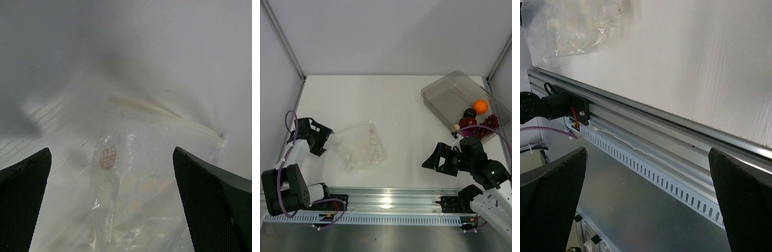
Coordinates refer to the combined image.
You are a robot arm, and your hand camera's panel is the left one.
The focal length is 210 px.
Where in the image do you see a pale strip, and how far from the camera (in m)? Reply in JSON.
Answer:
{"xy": [169, 116], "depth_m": 0.228}

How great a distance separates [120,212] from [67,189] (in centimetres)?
10.7

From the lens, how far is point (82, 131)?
0.172 metres

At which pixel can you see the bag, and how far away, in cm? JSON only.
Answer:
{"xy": [154, 194], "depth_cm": 30.0}

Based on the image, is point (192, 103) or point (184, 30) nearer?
point (184, 30)

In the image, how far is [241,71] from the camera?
263mm

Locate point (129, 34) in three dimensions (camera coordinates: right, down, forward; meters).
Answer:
(0.003, -0.068, 0.152)

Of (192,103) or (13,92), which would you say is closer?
(13,92)

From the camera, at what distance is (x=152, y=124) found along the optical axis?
0.219 metres

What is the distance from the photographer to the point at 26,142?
0.148 meters

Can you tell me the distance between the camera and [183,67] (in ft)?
0.659

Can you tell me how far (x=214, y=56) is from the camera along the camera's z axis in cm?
21.9

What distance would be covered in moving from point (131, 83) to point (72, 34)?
6.4 centimetres

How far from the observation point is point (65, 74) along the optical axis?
5.51 inches

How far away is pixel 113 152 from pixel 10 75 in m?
0.118

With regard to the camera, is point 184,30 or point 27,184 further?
point 184,30

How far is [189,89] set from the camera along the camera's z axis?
223 mm

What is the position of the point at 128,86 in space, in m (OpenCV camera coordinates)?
(0.002, -0.033, 0.176)

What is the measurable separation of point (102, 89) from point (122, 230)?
0.232 meters
